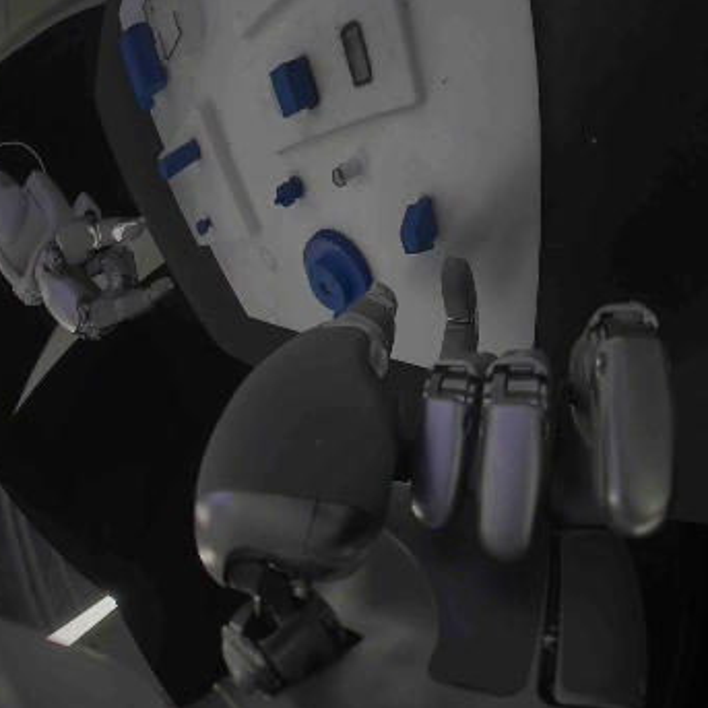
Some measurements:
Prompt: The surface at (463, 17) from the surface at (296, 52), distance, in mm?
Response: 88 mm

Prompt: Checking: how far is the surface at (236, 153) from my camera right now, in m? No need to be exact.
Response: 0.20 m

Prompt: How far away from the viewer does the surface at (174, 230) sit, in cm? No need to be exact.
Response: 41 cm

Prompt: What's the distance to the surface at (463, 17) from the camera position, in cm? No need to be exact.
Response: 7 cm

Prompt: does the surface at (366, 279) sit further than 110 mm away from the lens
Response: Yes

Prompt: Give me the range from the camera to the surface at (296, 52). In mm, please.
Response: 113 mm

